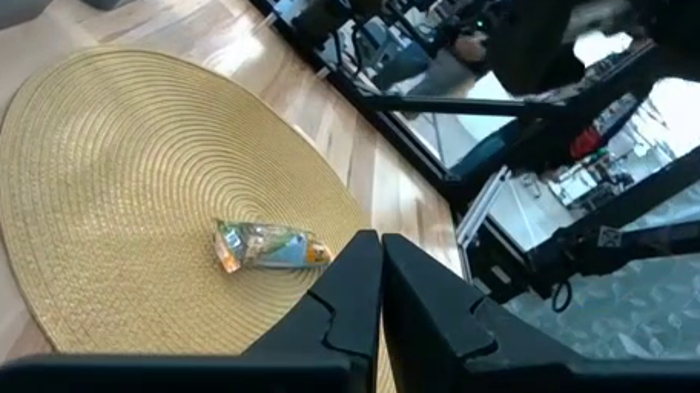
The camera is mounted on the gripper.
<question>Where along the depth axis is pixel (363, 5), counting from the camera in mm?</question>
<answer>I'd say 677 millimeters.</answer>
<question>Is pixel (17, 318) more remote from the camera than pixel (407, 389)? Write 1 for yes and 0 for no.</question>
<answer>1</answer>
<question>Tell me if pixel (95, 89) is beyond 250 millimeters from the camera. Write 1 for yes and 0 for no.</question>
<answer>1</answer>
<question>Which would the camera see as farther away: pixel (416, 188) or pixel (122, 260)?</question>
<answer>pixel (416, 188)</answer>
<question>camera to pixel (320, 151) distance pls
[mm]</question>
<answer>579 millimeters or so.</answer>
